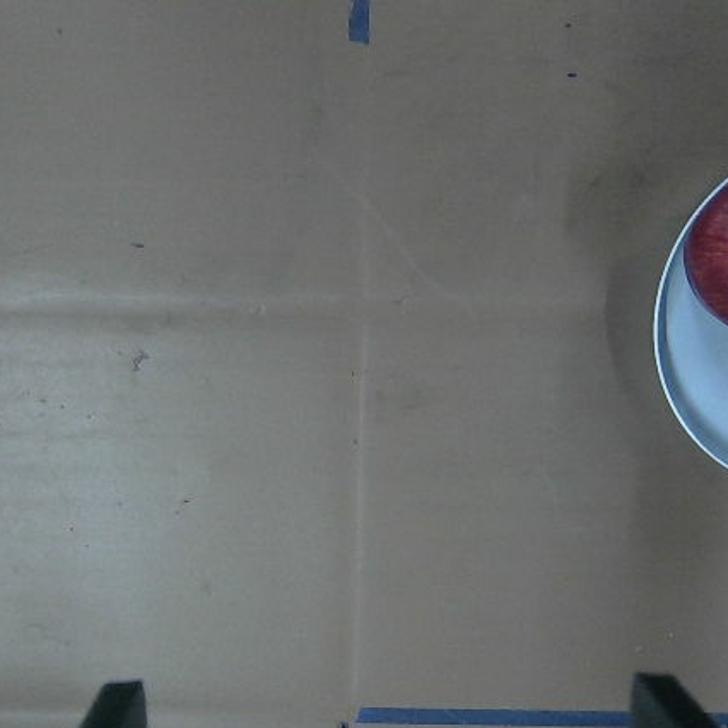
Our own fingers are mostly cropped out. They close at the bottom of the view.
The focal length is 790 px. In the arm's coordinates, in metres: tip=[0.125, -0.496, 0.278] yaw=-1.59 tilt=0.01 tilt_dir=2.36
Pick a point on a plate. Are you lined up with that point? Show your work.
Plate: at (703, 358)
Going straight down, the gripper lands at: (354, 463)
Offset right in the picture ≈ 0.180 m
Offset up in the picture ≈ 0.054 m
Picture right, in the arm's axes = (cos(yaw), sin(yaw)) = (cos(-1.59), sin(-1.59)) = (-0.019, -1.000)
Picture up, in the arm's axes = (-sin(yaw), cos(yaw)) = (1.000, -0.019)
Move = offset right × picture right + offset up × picture up = 0.180 × (-0.019, -1.000) + 0.054 × (1.000, -0.019) = (0.051, -0.181) m
New position = tip + move = (0.125, -0.496) + (0.051, -0.181) = (0.176, -0.677) m
Length of the move = √(0.051² + (-0.181)²) = 0.188 m
Lined up (within 0.02 m)? 0.188 ≥ 0.02, so no
